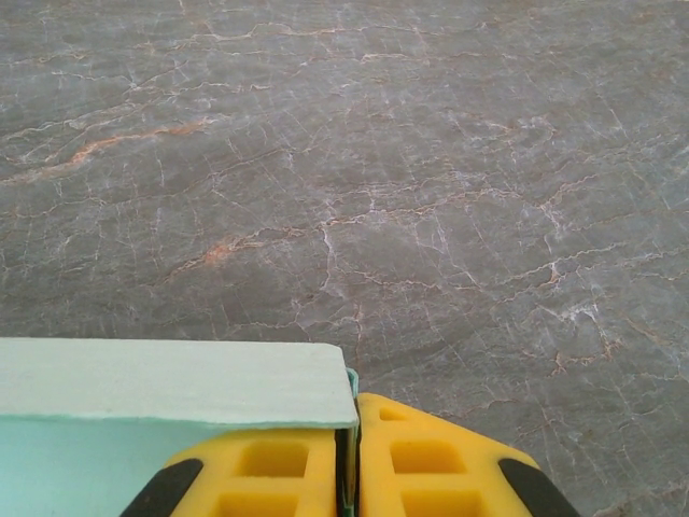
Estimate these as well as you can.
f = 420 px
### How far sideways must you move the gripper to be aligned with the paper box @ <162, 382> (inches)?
left 1.7

